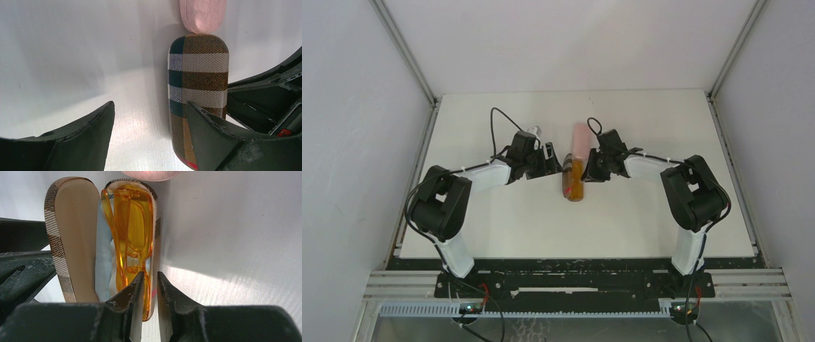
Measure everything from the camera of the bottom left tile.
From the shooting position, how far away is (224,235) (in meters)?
0.12

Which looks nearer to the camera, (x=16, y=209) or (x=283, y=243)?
(x=283, y=243)

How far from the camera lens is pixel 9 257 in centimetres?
11.6

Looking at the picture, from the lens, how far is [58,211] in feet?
0.31

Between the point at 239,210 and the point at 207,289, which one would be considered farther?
the point at 207,289

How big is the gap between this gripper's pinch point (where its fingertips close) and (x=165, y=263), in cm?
2.0

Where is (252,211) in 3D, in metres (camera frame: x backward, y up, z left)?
(-0.102, 0.031, -0.068)

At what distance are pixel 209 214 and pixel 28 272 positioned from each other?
0.510 feet

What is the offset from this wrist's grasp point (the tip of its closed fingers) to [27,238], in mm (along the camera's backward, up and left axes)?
(-31, 39, 146)

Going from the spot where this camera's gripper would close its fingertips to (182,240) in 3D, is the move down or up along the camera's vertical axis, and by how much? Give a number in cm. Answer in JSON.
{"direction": "up", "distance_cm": 3.2}

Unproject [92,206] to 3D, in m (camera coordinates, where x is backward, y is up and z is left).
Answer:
(-0.125, 0.041, 0.049)

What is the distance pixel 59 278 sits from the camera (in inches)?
4.54

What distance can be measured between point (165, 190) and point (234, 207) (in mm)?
55

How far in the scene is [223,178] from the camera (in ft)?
0.34

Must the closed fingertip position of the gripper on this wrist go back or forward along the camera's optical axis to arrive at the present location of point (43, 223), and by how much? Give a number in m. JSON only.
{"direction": "forward", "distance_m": 0.032}

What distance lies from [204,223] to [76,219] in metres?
0.10

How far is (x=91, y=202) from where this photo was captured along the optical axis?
0.12 m

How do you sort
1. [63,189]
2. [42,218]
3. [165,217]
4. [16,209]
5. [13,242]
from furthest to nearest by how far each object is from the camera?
[16,209] → [42,218] → [13,242] → [165,217] → [63,189]

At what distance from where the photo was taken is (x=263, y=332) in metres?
0.03

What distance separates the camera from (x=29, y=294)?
5.25 inches

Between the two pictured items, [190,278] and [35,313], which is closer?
[35,313]

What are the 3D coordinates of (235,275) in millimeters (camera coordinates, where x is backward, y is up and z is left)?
(-125, -15, -68)

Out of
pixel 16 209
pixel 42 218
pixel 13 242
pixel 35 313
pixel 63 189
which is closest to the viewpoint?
pixel 35 313

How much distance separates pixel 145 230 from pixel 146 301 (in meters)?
0.07

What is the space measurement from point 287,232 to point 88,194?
0.14 meters

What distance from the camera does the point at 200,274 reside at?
0.462 feet
